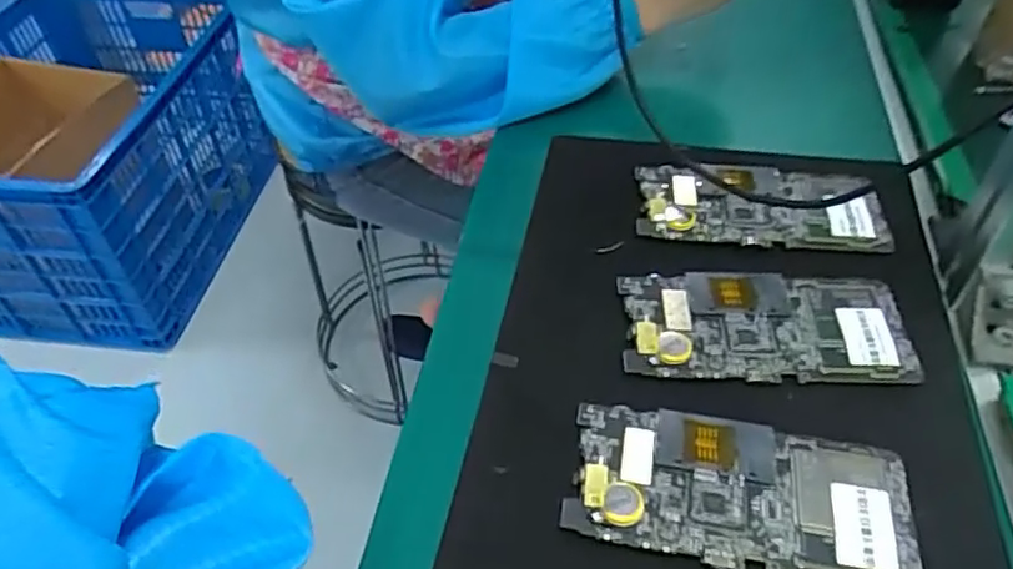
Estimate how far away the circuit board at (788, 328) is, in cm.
41.4
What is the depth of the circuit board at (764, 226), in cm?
47.9
